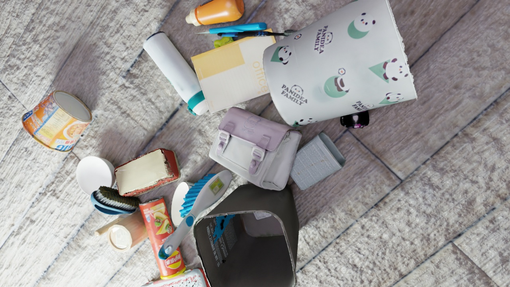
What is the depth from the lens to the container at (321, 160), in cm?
84.5
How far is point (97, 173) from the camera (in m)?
1.001
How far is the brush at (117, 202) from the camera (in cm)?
99.5
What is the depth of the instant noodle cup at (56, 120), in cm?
100.4
